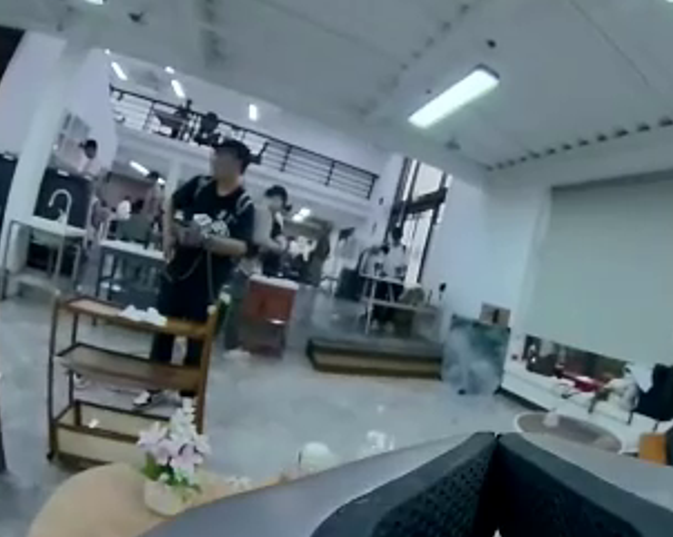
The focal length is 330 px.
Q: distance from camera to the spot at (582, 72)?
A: The depth is 177.5 centimeters.
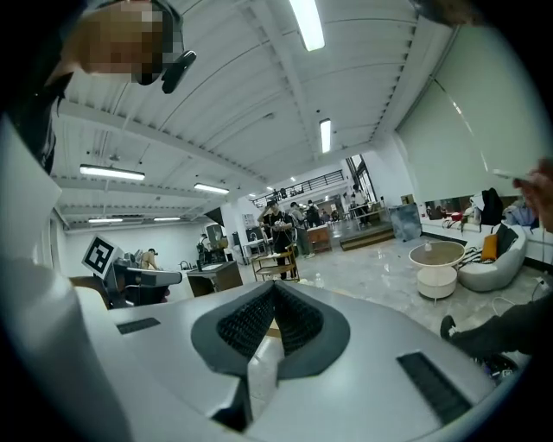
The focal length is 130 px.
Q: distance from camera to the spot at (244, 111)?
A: The depth is 159.7 centimeters.
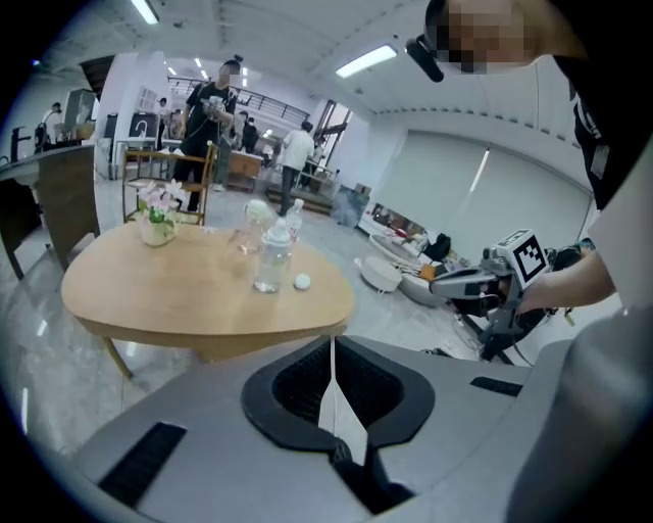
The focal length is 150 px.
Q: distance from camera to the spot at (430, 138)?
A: The depth is 218.3 centimeters.
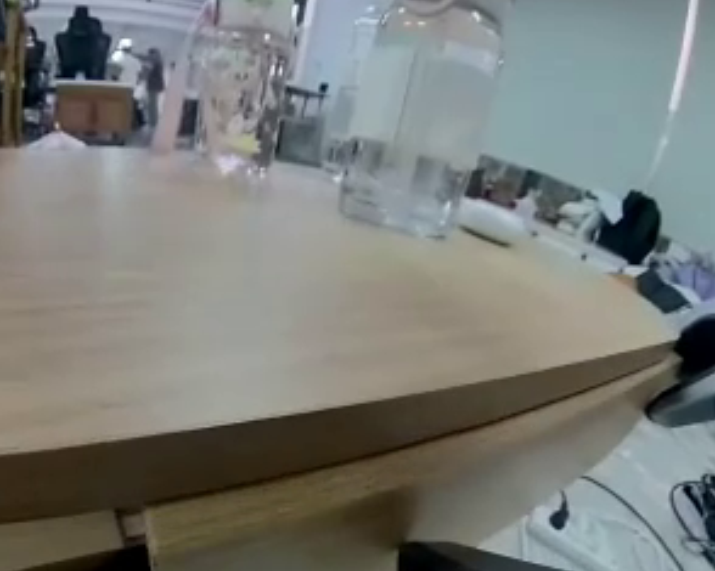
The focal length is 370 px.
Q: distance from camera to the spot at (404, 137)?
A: The depth is 20.2 centimeters.
